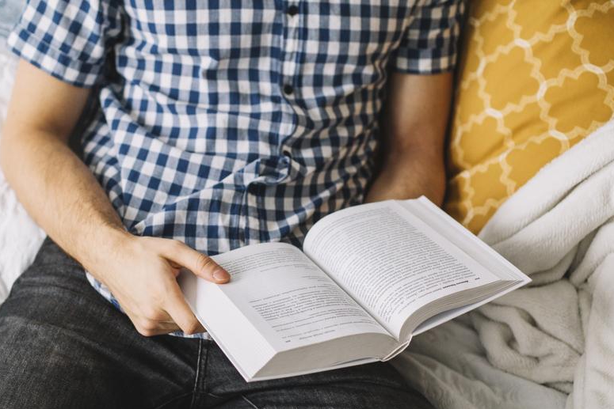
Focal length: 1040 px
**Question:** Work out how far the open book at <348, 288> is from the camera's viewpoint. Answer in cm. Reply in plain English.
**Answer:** The camera sees the open book at <348, 288> at a depth of 90.6 cm.

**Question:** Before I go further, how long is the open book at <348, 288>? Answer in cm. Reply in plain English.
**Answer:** The longest side of the open book at <348, 288> is approximately 26.0 cm.

